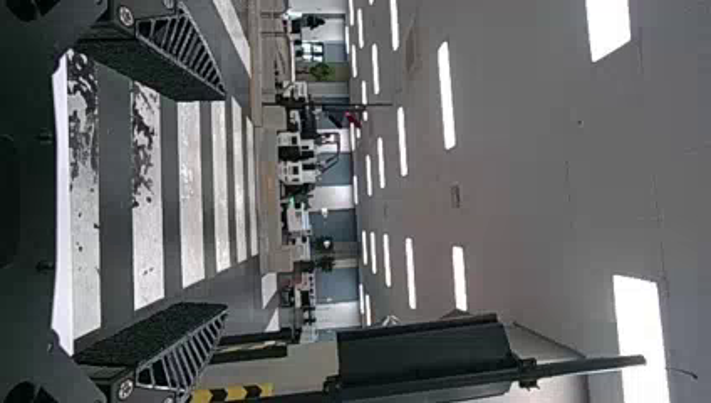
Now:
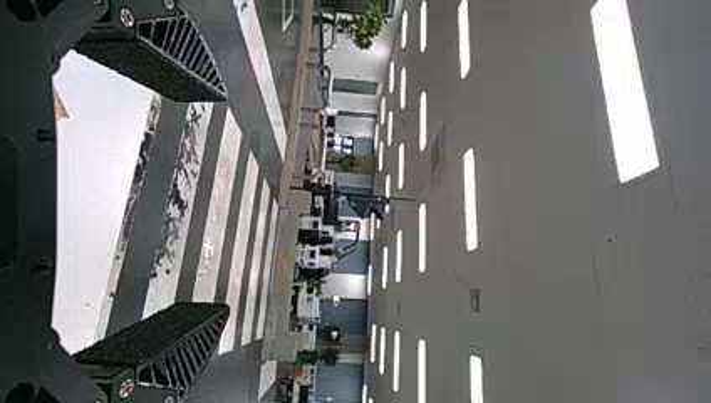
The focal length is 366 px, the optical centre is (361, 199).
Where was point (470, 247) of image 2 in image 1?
[448, 146]
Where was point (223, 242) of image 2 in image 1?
[201, 166]
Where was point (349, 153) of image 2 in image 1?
[320, 61]
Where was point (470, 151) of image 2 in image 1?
[444, 46]
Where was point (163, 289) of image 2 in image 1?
[148, 218]
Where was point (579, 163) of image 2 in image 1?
[553, 46]
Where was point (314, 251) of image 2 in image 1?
[296, 166]
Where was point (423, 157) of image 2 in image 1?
[397, 56]
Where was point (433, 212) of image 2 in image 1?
[411, 114]
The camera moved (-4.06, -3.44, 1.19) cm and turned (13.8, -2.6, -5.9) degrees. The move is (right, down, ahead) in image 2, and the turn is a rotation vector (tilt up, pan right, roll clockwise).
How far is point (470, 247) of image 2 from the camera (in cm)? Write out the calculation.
Match in image 1: (448, 146)
Lens distortion: small
With the camera's turn undone = (448, 146) rotated by (-13.8, 2.6, 5.9) degrees = (466, 245)
Disparity in x = 466 − 470 = -4 px, too small to triangulate
Estimated depth ≈ 435.5 cm
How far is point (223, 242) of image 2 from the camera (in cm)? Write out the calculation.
Match in image 1: (201, 166)
Lens distortion: small
With the camera's turn undone = (201, 166) rotated by (-13.8, 2.6, 5.9) degrees = (220, 239)
Disparity in x = 220 − 223 = -3 px, too small to triangulate
Estimated depth ≈ 354.1 cm
